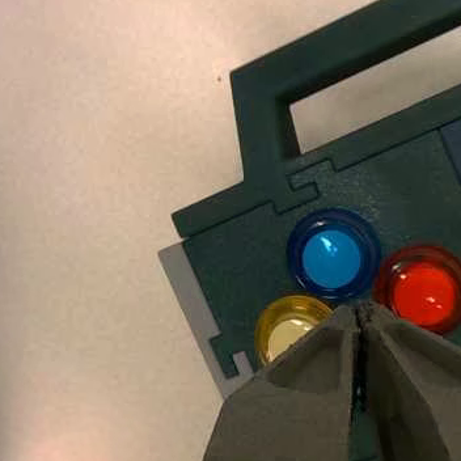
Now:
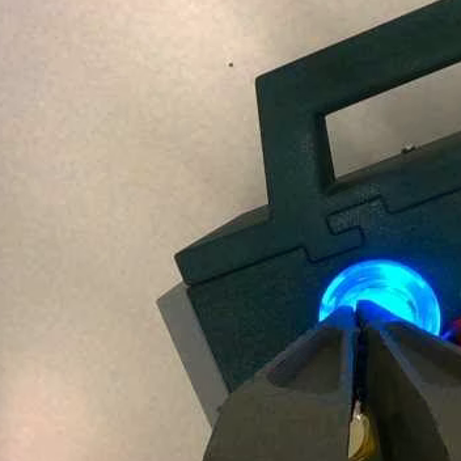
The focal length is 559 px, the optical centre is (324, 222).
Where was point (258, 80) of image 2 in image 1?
[231, 75]
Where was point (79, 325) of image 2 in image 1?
[94, 309]
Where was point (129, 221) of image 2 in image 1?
[136, 215]
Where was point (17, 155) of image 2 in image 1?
[42, 163]
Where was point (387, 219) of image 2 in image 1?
[335, 176]
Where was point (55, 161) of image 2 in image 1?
[74, 167]
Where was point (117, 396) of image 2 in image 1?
[128, 371]
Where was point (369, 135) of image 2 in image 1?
[336, 131]
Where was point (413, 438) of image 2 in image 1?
on the gripper
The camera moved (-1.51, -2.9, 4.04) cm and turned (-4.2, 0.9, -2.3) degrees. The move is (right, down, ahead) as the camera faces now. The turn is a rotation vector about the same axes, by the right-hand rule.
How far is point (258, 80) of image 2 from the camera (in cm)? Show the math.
In image 1: (231, 75)
Lens distortion: small
With the camera's turn undone = (231, 75) rotated by (4.2, -0.9, 2.3) degrees = (227, 26)
Parallax in y = 26 - 80 = -54 px
Pixels from centre = 26 - 222 = -196 px
Depth = (focal length * move down - pixels from centre * move ahead) / parallax = (559 * (-2.9) - (-196) * 4.04) / (-54) = (-1621.1 - (-791.84)) / (-54) = -829.26 / (-54) = 15.4 cm
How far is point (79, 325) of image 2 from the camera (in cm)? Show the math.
In image 1: (94, 309)
Lens distortion: small
With the camera's turn undone = (94, 309) rotated by (4.2, -0.9, 2.3) degrees = (83, 258)
Parallax in y = 258 - 325 = -67 px
Pixels from centre = 258 - 222 = 36 px
Depth = (focal length * move down - pixels from centre * move ahead) / parallax = (559 * (-2.9) - 36 * 4.04) / (-67) = (-1621.1 - 145.44) / (-67) = -1766.54 / (-67) = 26.4 cm
